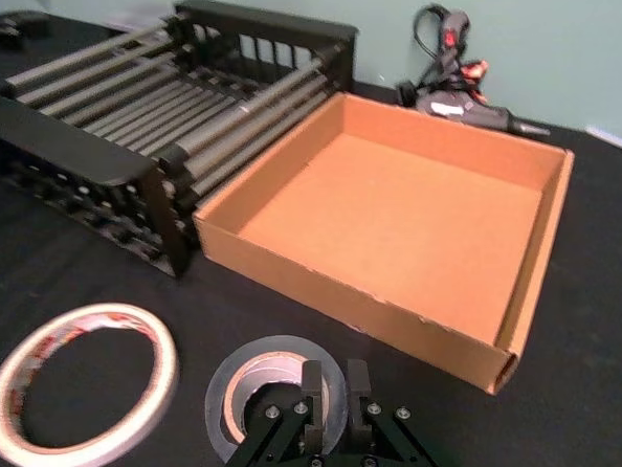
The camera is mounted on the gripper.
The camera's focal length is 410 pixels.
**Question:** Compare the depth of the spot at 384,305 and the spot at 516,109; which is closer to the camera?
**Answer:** the spot at 384,305

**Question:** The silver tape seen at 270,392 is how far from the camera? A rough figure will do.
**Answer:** 214mm

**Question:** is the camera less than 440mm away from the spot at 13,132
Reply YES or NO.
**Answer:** YES

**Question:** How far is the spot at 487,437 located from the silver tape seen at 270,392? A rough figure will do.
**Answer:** 111mm

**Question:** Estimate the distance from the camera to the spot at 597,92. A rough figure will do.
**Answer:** 374mm

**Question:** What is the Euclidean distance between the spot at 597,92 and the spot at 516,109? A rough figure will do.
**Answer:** 70mm

